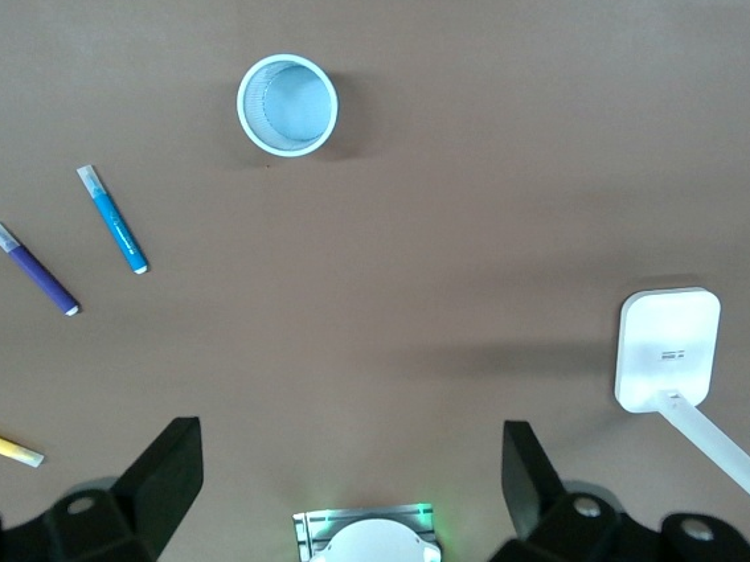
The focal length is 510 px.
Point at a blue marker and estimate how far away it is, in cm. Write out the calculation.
Position in the image: (113, 220)
Edge pixels: (83, 165), (143, 273)
Size in the image = √((143 − 83)² + (273 − 165)²) = 124 px
Actual size ≈ 13.5 cm
Depth = focal length × actual size ÷ size in the image = 510 × 13.5 ÷ 124 = 55.5 cm
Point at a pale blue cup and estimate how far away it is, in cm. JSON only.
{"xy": [289, 103], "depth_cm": 54.9}
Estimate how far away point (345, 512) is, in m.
0.718
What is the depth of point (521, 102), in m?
0.563
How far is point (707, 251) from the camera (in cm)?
62.2
